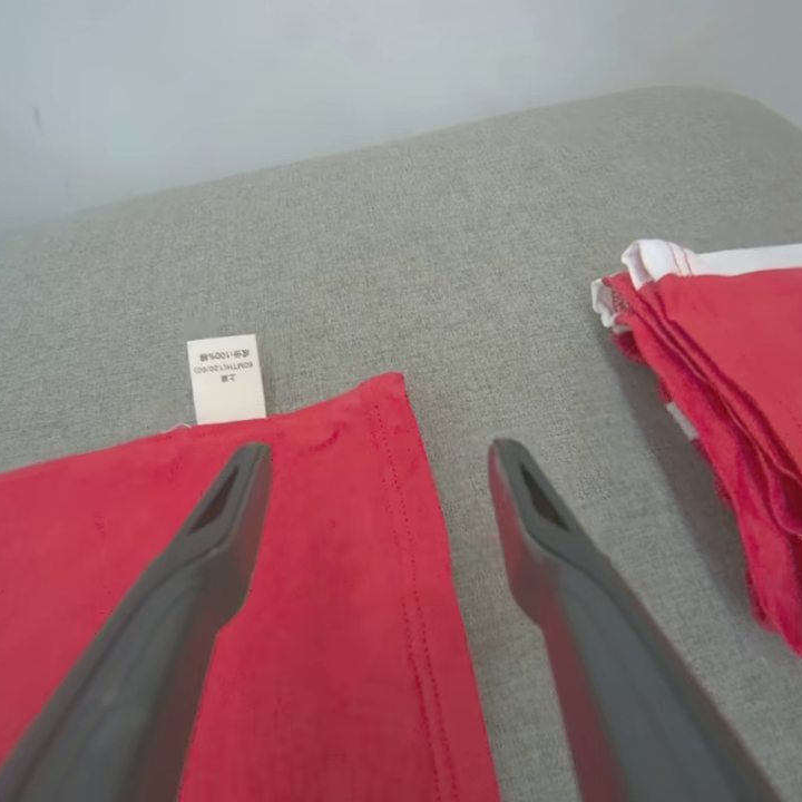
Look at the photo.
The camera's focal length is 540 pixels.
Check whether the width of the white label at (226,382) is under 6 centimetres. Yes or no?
Yes
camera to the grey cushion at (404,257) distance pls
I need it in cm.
It's about 25.6 centimetres away.
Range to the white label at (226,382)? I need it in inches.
Roughly 7.9 inches.
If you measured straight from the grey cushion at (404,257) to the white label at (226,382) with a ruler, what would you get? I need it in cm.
It comes to 10.8 centimetres.
